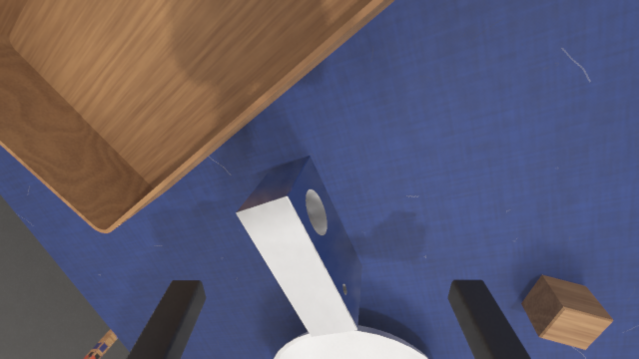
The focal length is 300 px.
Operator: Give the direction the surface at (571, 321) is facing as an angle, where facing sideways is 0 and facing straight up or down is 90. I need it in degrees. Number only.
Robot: 90
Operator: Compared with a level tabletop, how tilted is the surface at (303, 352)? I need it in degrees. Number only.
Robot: 32
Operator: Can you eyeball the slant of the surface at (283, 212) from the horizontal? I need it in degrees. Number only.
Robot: 0
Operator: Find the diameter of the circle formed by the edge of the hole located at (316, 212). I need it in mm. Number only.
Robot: 24
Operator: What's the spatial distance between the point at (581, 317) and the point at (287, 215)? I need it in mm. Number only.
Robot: 157
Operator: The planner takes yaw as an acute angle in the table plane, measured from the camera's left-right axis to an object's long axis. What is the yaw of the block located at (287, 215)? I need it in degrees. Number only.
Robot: 66
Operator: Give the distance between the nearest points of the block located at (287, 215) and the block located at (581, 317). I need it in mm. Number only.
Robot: 98
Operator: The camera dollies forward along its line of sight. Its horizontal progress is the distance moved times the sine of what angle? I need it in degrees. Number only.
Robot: 28
